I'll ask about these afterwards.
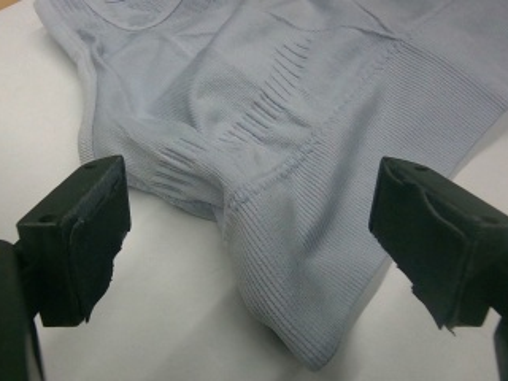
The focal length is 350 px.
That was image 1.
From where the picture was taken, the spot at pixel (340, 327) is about twelve centimetres away.
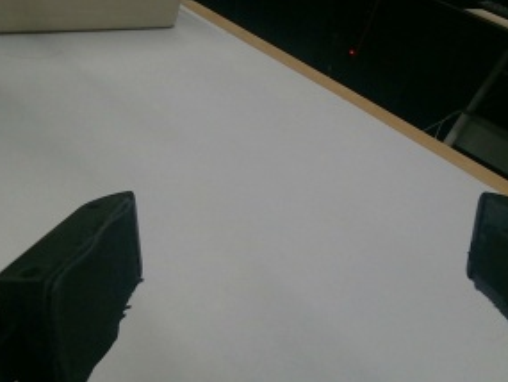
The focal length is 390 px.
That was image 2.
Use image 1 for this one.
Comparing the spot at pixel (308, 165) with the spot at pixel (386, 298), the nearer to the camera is the spot at pixel (386, 298).
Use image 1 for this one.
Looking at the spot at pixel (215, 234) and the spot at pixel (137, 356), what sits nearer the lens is the spot at pixel (137, 356).
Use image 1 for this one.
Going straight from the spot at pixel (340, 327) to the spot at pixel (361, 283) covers two centimetres.
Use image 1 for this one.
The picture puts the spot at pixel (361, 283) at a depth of thirteen centimetres.
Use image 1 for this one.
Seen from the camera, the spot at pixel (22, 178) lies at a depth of seventeen centimetres.
